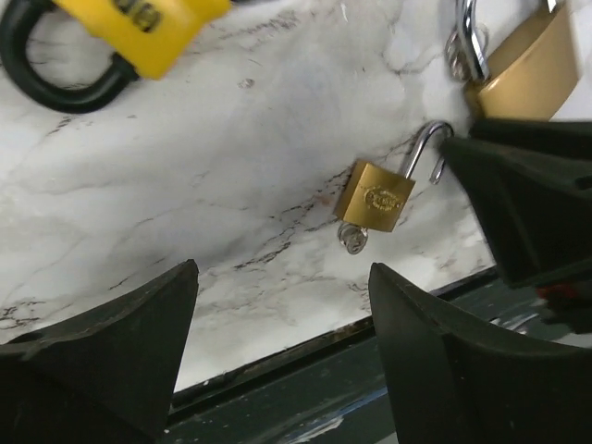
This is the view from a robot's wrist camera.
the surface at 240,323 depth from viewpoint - 19.3 centimetres
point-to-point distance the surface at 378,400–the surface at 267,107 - 24.3 centimetres
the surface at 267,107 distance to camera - 15.2 centimetres
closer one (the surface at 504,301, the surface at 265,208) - The surface at 265,208
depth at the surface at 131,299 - 10.3 centimetres
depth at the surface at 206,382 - 20.2 centimetres
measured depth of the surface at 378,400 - 28.5 centimetres
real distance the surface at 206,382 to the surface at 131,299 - 12.0 centimetres
